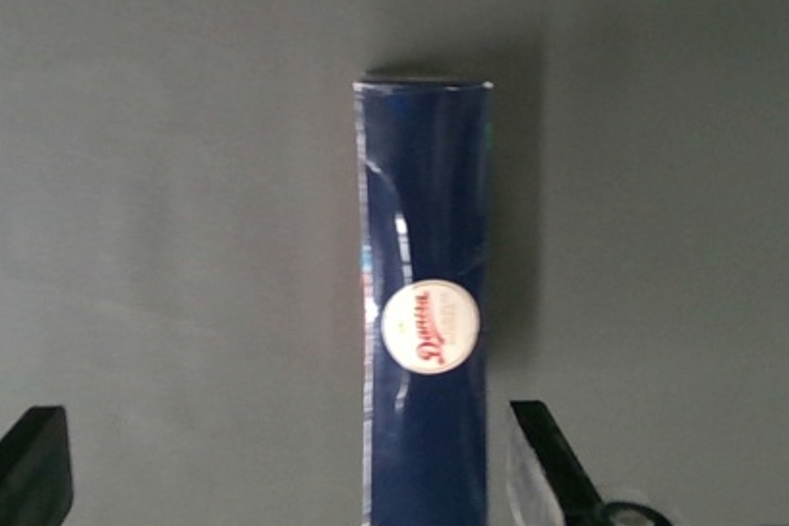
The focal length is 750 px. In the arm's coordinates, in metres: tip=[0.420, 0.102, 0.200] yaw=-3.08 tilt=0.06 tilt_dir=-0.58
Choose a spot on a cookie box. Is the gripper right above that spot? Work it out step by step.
Cookie box: at (428, 329)
Going straight down, the gripper lands at: (329, 222)
Error right in the picture ≈ 0.038 m
Error up in the picture ≈ -0.008 m
Picture right, in the arm's axes = (cos(yaw), sin(yaw)) = (cos(-3.08), sin(-3.08)) = (-0.998, -0.062)
Picture up, in the arm's axes = (-sin(yaw), cos(yaw)) = (0.062, -0.998)
Move = error right × picture right + error up × picture up = 0.038 × (-0.998, -0.062) + (-0.008) × (0.062, -0.998) = (-0.038, 0.006) m
New position = tip + move = (0.420, 0.102) + (-0.038, 0.006) = (0.382, 0.108) m
Distance to move = √((-0.038)² + 0.006²) = 0.038 m
Lined up (within 0.02 m)? 0.038 ≥ 0.02, so no
